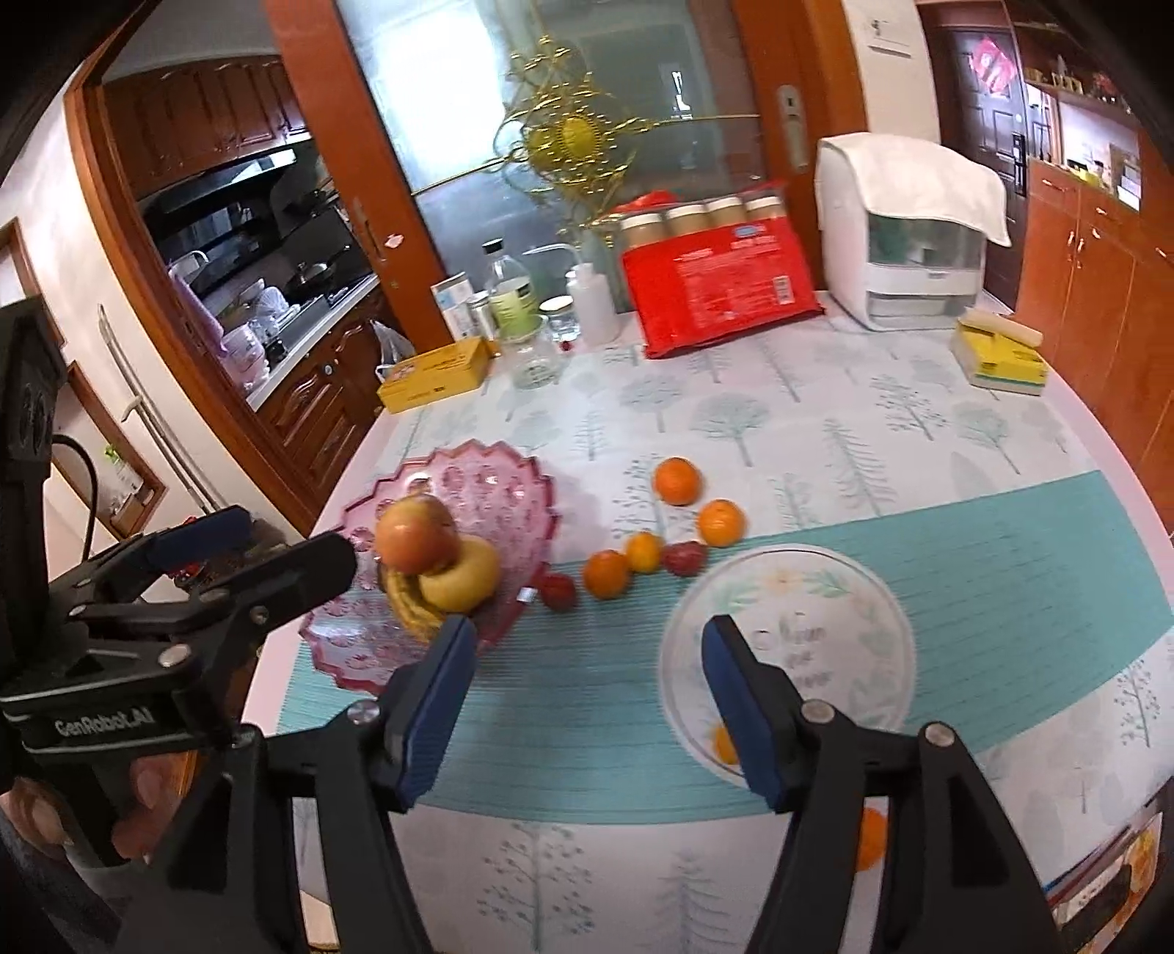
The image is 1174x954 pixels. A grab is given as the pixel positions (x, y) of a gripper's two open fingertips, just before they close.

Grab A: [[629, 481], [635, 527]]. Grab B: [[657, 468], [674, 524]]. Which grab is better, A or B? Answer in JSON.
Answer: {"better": "B", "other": "misses"}

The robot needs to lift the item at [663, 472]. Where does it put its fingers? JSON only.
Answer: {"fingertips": [[650, 517], [703, 467]]}

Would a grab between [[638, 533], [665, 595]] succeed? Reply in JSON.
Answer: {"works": true}

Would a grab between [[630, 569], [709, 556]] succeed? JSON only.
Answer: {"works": false, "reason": "finger_hits_object"}

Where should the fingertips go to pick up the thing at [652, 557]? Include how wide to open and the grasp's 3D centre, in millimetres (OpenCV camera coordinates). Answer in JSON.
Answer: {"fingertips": [[639, 613], [640, 530]], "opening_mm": 84, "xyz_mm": [43, 54, 376]}

